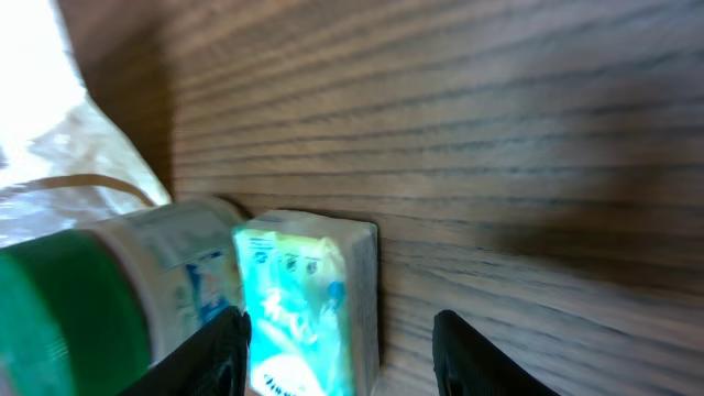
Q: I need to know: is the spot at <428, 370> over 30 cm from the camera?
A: no
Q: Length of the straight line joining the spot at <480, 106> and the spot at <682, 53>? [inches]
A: 1.8 in
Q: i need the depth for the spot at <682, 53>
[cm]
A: 8.2 cm
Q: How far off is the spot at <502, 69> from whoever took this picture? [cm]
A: 10.2 cm
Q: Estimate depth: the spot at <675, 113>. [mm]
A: 84 mm
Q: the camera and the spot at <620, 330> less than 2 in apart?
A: no
